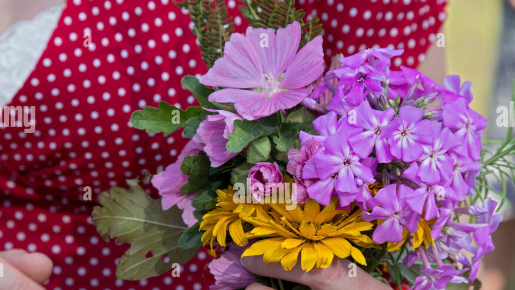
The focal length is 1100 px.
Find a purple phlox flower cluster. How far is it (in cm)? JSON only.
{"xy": [402, 162], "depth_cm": 56.1}
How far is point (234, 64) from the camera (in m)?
0.565
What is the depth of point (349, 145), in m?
0.548
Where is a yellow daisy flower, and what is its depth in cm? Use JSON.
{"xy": [307, 234], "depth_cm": 56.9}
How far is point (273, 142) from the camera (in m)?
0.569
